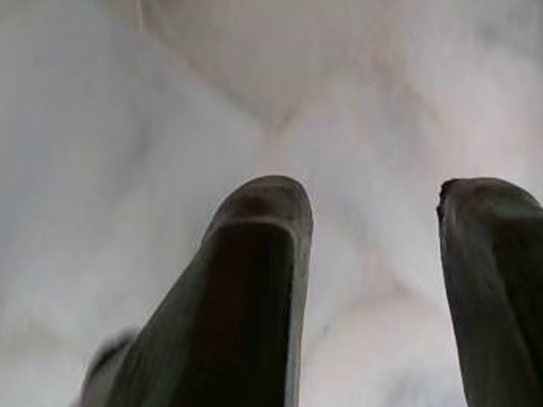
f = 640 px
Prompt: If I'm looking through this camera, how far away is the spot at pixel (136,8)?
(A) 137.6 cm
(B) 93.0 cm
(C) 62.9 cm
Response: C

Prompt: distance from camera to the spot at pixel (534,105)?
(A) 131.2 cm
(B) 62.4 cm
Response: B

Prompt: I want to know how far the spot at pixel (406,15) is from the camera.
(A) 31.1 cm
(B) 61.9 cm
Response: B

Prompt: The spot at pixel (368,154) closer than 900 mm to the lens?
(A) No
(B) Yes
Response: B

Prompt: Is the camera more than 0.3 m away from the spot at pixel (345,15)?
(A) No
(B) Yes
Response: B

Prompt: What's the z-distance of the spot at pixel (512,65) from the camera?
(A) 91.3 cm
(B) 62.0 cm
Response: B

